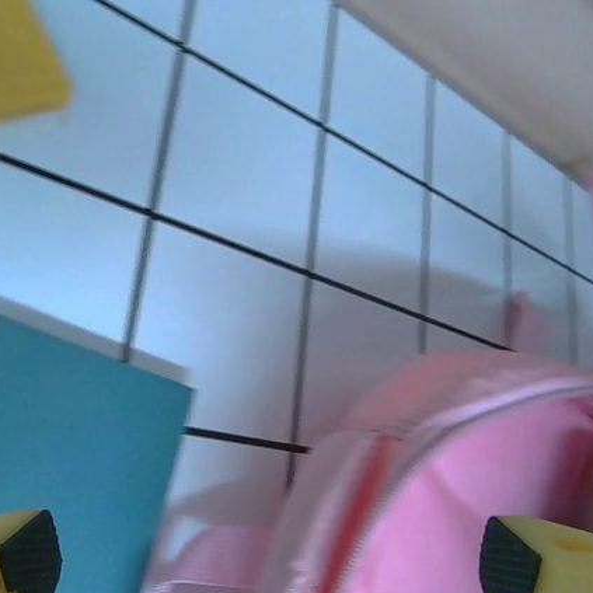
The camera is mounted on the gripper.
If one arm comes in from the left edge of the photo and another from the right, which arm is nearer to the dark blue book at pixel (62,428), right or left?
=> left
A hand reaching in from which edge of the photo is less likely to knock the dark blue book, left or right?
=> right
